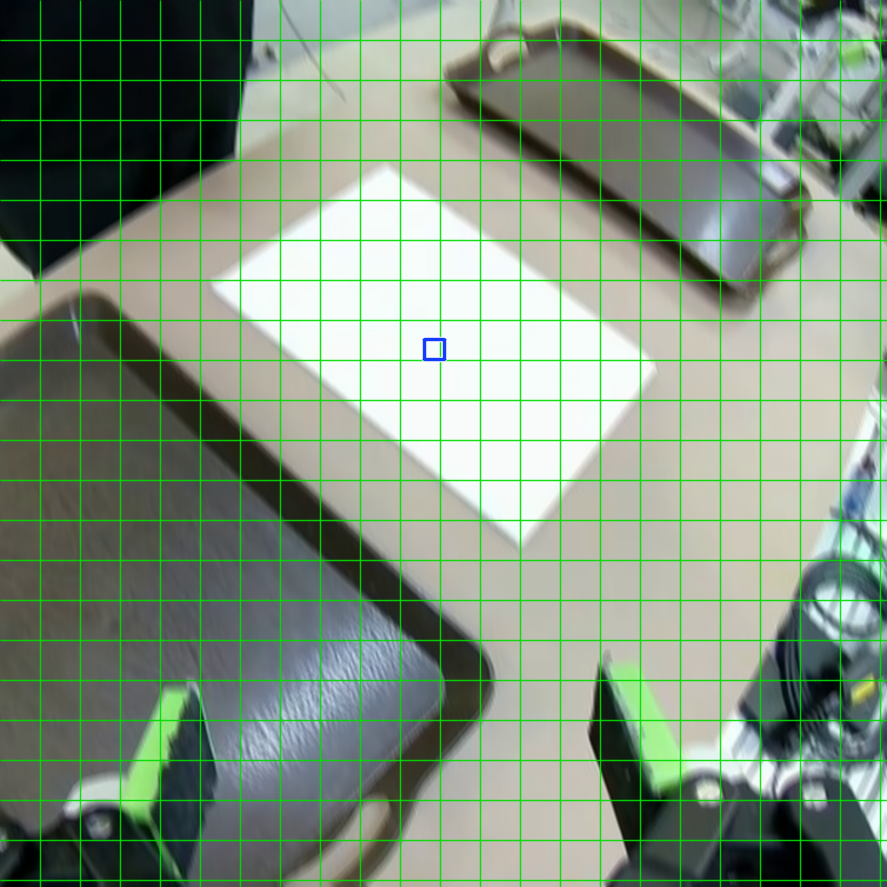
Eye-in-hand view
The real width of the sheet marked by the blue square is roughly 29.5 centimetres.
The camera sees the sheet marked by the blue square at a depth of 52.3 centimetres.
